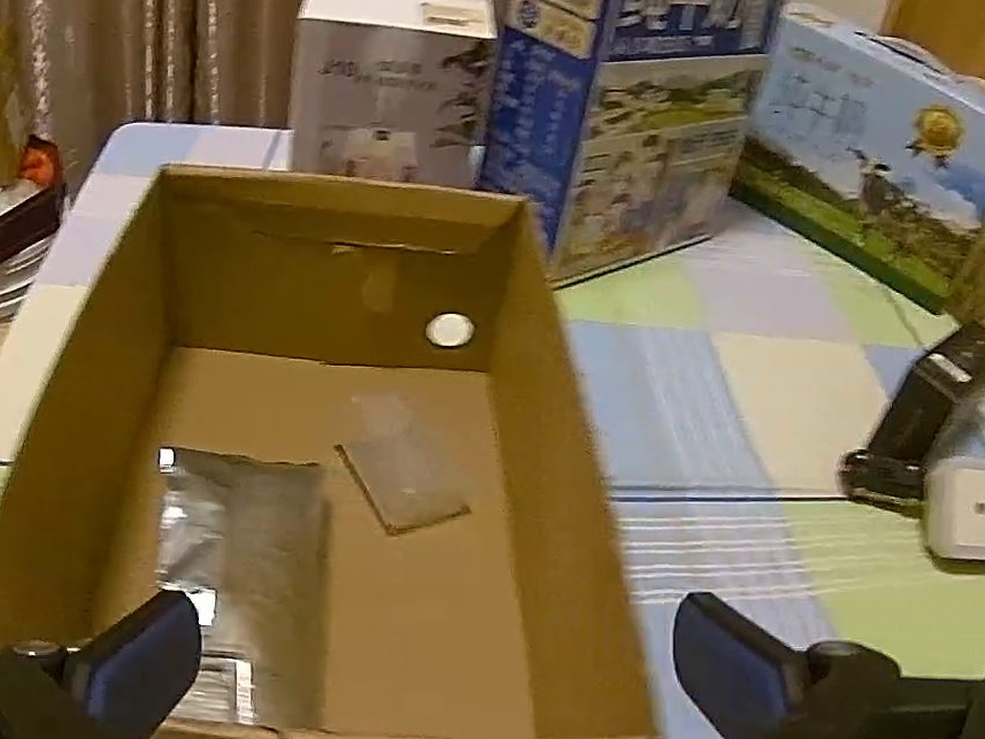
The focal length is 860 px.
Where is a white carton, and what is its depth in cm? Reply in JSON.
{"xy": [394, 79], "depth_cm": 56.6}
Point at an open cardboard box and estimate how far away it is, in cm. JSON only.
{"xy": [559, 405], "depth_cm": 37.6}
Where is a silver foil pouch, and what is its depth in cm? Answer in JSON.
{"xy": [246, 552], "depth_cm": 36.1}
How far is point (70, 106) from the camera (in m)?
1.592
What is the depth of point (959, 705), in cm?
7.8
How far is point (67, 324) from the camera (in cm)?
53.5
